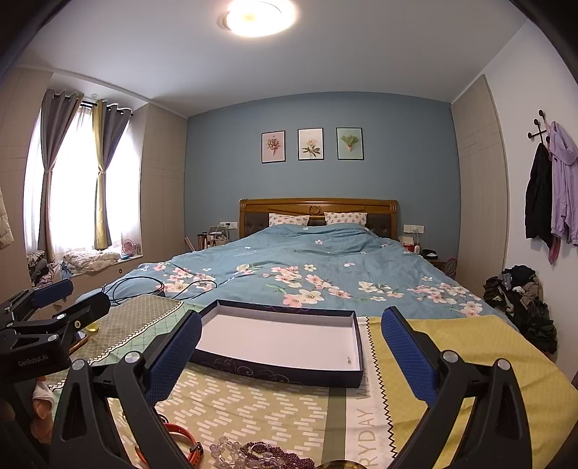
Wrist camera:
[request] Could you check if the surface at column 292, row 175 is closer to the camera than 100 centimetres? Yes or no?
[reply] No.
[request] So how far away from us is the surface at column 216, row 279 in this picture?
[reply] I'd say 105.0 centimetres.
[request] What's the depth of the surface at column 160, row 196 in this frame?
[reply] Its depth is about 243.4 centimetres.
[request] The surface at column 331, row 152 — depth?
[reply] Depth: 234.5 centimetres.
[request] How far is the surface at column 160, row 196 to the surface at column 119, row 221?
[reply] Roughly 64.7 centimetres in a straight line.
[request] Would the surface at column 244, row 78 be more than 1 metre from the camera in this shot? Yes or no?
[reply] Yes.
